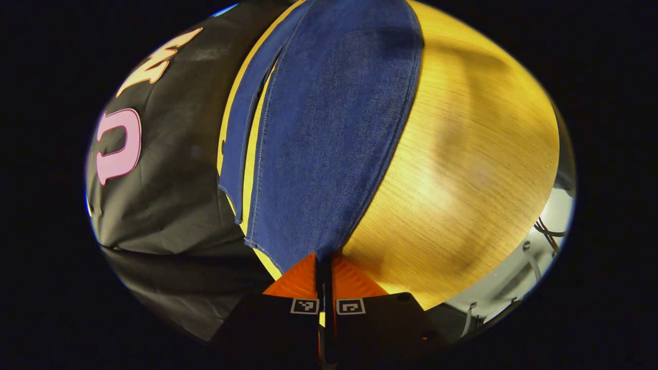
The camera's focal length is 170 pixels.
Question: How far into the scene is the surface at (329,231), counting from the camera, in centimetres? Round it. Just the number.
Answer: 13

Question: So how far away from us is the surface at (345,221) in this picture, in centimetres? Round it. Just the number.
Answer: 12

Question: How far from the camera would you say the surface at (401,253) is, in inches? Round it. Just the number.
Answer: 4

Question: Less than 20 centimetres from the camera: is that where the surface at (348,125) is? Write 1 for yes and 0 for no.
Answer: 1

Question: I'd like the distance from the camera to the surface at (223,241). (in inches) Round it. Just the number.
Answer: 28

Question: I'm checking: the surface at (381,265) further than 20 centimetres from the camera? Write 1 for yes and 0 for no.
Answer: 0

